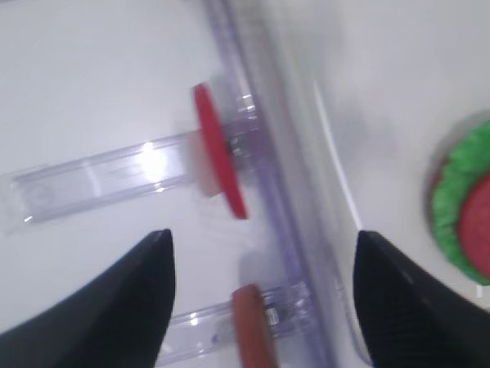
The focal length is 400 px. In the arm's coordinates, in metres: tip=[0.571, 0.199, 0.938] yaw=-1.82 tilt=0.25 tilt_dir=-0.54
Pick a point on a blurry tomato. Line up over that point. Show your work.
Blurry tomato: pixel (220, 152)
Going straight down, the gripper lands at: (245, 163)
Gap right in the picture ≈ -0.015 m
Gap up in the picture ≈ 0.019 m
Picture right, in the arm's axes = (cos(yaw), sin(yaw)) = (cos(-1.82), sin(-1.82)) = (-0.247, -0.969)
Picture up, in the arm's axes = (-sin(yaw), cos(yaw)) = (0.969, -0.247)
Move = gap right × picture right + gap up × picture up = -0.015 × (-0.247, -0.969) + 0.019 × (0.969, -0.247) = (0.022, 0.010) m
Goal = tip + move = (0.571, 0.199) + (0.022, 0.010) = (0.593, 0.209) m
Length of the move = √(0.022² + 0.010²) = 0.024 m
Lined up before the move (within 0.02 m)? 0.024 ≥ 0.02, so no
